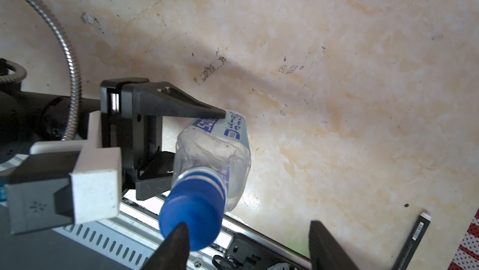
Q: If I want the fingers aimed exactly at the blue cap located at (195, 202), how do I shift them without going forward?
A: Roughly 2.7 centimeters left and 0.9 centimeters up.
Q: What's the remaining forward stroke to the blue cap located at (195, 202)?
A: 1.0 centimeters forward.
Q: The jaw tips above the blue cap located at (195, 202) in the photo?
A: No.
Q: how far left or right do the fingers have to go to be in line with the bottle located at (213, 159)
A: Probably 2.7 centimeters left.
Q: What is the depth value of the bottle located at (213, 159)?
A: 14.8 centimeters or so.
